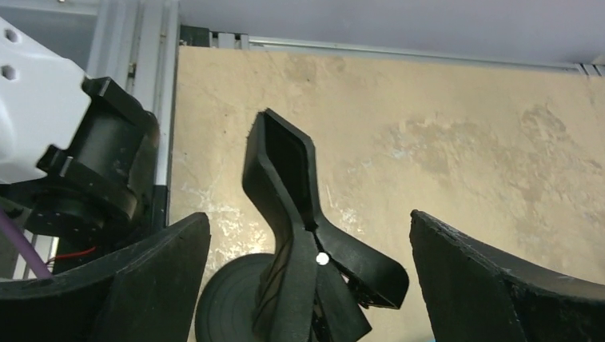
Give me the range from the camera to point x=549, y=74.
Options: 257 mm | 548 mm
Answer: 548 mm
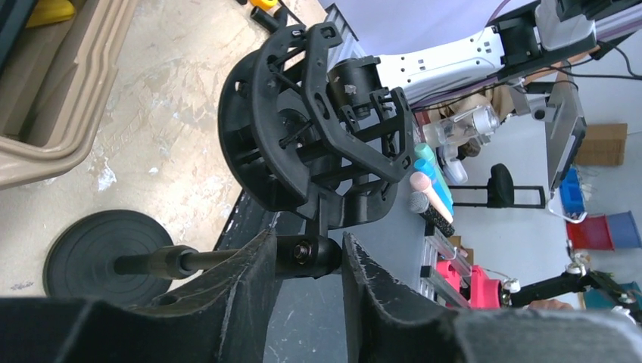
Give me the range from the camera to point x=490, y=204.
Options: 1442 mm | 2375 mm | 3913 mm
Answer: 2375 mm
